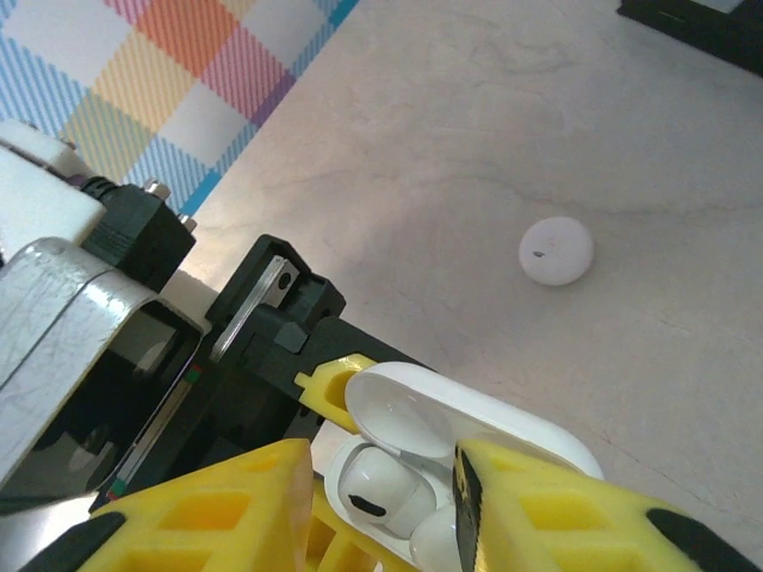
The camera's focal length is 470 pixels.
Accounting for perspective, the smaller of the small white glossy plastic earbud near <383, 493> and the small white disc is the small white glossy plastic earbud.
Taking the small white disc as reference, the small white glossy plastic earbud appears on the left side in the photo.
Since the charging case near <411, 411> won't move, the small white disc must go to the left in the image to meet it.
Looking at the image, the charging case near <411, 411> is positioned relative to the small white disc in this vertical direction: down.
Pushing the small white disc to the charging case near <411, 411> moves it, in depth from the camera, closer
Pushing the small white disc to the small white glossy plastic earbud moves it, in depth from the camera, closer
